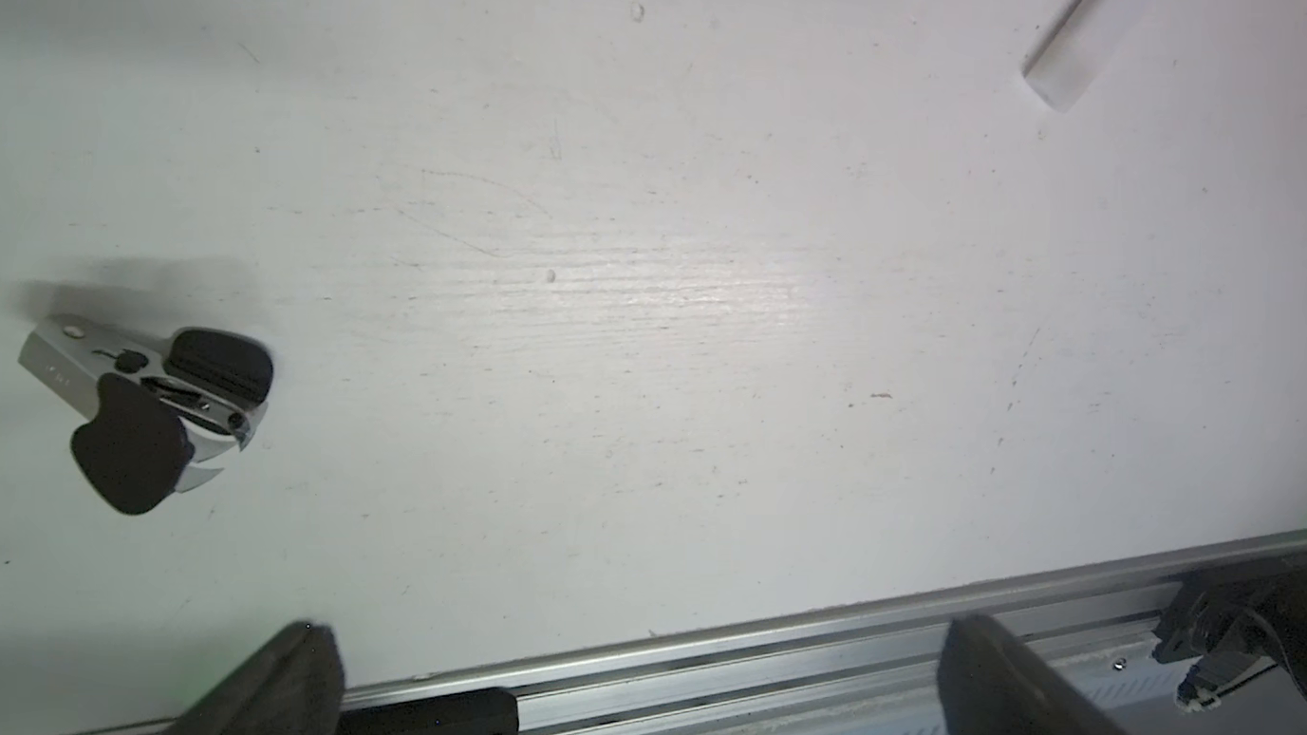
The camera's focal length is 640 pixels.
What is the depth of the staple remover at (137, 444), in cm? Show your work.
Physical size ~ 4.4 cm
Edges: (131, 513), (148, 342)
Size in the image = sqrt((148 - 131)**2 + (513 - 342)**2) = 172 px
Distance = focal length * physical size / size in the image = 640 * 4.4 / 172 = 16.4 cm
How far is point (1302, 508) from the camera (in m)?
0.398
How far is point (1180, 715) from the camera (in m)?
0.479
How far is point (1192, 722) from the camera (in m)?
0.492
